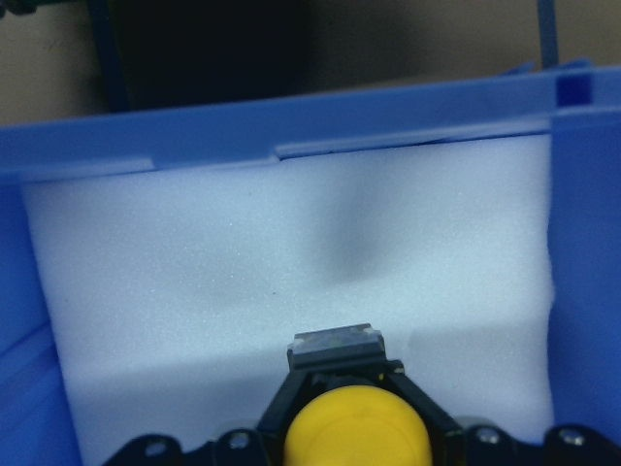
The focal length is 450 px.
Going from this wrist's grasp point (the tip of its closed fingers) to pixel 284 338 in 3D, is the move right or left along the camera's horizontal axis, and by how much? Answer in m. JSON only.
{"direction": "left", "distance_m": 0.027}

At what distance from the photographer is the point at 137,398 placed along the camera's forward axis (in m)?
0.24

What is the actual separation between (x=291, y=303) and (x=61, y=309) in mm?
118

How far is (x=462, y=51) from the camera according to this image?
24.7 cm

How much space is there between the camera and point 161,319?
237 mm

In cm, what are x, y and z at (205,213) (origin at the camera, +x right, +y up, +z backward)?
(-5.5, 1.0, -23.1)

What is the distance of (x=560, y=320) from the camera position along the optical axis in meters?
0.24

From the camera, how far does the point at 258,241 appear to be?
23.5 centimetres

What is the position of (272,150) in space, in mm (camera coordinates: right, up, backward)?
(-10, 21, -114)

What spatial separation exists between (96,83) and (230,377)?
0.17 metres

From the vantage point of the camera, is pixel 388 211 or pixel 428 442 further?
pixel 388 211

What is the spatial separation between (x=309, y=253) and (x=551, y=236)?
13.0 cm

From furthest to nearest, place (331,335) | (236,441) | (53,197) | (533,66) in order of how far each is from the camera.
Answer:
1. (533,66)
2. (53,197)
3. (331,335)
4. (236,441)

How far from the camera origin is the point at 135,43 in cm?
23.6

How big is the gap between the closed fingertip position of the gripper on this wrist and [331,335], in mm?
22

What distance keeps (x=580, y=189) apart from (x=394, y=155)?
0.303 ft

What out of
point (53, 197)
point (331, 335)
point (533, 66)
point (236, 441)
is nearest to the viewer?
point (236, 441)

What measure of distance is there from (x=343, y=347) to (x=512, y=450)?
0.216ft

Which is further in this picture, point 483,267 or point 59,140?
point 483,267

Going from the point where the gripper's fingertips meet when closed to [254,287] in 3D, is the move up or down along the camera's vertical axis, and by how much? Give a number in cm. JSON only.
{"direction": "up", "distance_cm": 2.9}

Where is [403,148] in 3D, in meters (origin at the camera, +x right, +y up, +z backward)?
(0.047, 0.044, -0.233)

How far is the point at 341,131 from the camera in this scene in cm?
11.5

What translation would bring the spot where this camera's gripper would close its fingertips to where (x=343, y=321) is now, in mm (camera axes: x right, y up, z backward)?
(5, 10, -83)

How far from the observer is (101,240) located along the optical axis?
229 millimetres

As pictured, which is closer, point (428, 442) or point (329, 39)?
point (428, 442)

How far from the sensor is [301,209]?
23.3 centimetres

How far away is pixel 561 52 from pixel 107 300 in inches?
11.03
